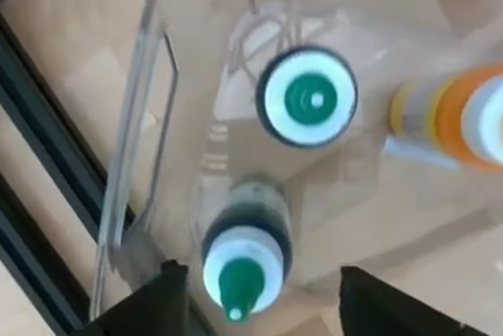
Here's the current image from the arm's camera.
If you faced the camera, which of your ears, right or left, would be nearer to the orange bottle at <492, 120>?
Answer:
left
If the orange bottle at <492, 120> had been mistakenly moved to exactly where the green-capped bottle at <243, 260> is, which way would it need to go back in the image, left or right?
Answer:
right
